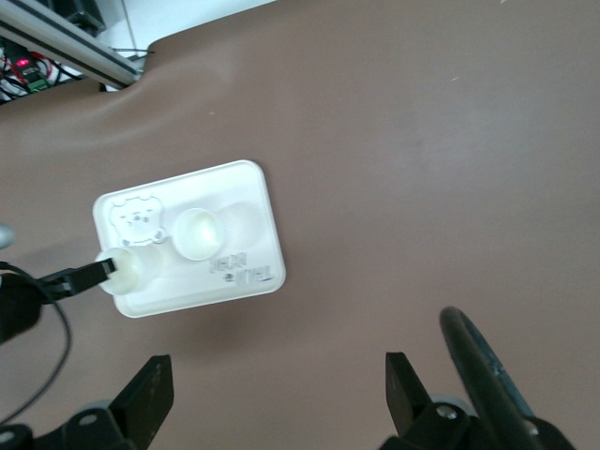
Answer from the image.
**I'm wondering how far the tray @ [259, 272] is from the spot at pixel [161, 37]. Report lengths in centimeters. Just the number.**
42.1

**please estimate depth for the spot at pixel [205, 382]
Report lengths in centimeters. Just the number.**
63.2

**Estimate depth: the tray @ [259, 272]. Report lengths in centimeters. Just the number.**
60.1

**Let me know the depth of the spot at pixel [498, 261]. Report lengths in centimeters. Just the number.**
55.2

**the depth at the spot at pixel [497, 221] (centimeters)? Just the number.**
54.8

